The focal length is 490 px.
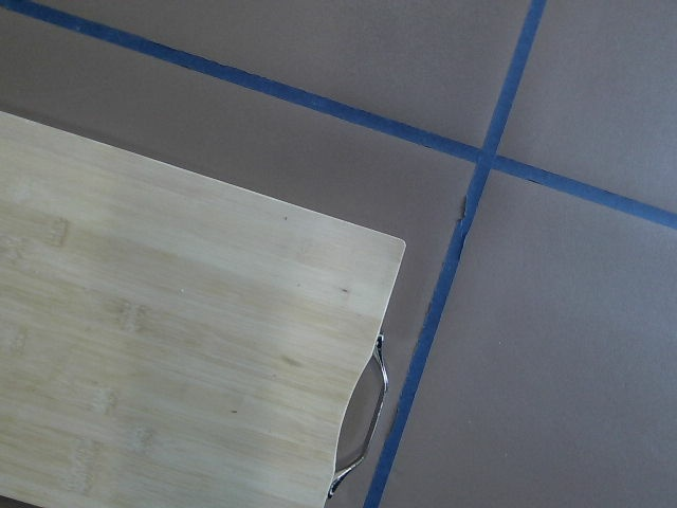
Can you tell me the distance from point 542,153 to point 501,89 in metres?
0.054

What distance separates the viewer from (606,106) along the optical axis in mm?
347

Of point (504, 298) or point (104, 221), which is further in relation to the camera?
point (504, 298)

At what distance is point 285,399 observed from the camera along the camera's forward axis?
0.333 metres

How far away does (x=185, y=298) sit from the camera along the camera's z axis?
0.327m

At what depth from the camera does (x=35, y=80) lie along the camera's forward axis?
33.0 centimetres

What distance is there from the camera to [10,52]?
0.329 meters

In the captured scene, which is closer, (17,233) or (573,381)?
(17,233)

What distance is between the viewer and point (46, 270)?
32.2cm

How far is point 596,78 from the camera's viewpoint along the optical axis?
1.136ft

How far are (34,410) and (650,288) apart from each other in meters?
0.437

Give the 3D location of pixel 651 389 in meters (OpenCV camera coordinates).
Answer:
(0.227, 0.100, 0.356)

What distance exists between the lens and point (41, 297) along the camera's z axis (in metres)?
0.322

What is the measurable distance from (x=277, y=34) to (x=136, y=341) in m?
0.229

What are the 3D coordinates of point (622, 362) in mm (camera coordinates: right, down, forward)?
(205, 80, 354)

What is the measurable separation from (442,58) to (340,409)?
0.830 feet

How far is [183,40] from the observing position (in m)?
0.334

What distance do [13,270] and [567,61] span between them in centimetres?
40.4

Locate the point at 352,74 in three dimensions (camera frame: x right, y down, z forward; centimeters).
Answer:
(0.9, -12.3, 33.9)

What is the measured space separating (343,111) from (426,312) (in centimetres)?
15.2

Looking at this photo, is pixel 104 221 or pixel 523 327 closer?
pixel 104 221
